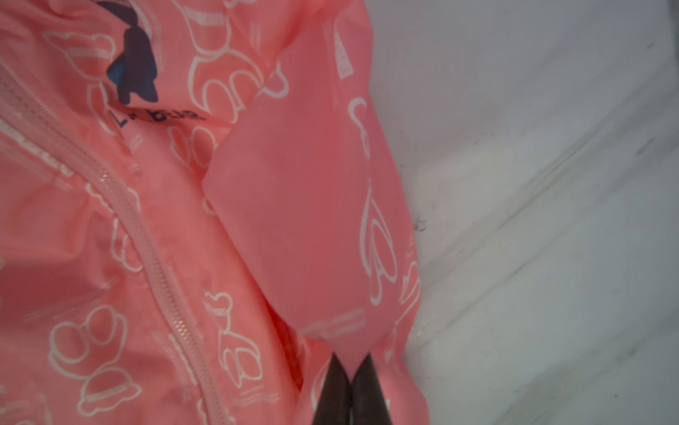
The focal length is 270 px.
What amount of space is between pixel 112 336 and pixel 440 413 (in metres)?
0.245

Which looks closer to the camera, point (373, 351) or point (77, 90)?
point (373, 351)

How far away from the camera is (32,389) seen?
17.6 centimetres

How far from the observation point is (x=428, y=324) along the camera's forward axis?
198mm

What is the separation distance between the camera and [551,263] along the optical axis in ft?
0.618

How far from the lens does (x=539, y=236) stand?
187mm

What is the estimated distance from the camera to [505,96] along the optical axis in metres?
0.179

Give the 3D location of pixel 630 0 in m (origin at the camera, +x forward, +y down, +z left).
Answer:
(0.168, -0.130, -0.192)

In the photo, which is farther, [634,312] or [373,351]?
[634,312]

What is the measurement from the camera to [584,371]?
0.641 feet

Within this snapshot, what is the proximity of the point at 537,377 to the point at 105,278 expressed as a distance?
0.320 m

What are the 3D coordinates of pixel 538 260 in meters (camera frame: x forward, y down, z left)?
(0.189, 0.032, -0.144)

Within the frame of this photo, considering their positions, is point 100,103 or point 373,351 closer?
point 373,351

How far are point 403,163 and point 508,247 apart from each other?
9.5 cm

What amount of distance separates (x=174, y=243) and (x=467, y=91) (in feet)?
0.724

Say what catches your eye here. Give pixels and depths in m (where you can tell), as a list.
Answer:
- zipper (148,245): 0.186 m
- sleeve (322,224)

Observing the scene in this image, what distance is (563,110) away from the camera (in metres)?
0.177

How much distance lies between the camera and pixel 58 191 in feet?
0.570
